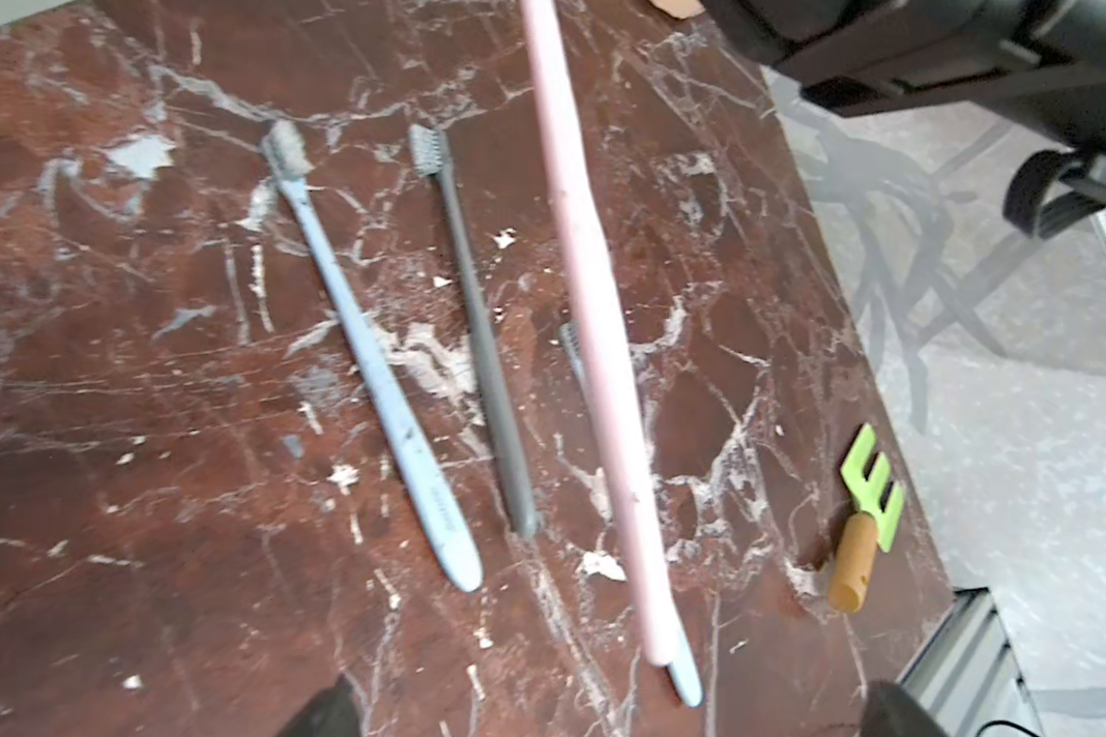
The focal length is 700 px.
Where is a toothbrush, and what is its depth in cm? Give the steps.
Pixel: (442, 522)
Endpoints: (273, 126), (472, 591)
Apparent size = √((472 - 273)² + (591 - 126)²) = 506 px
Real size ≈ 18.2 cm
Distance = focal length × real size / apparent size = 700 × 18.2 / 506 = 25.2 cm
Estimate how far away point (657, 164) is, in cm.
48.9
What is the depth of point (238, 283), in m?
0.250
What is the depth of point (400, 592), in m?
0.255
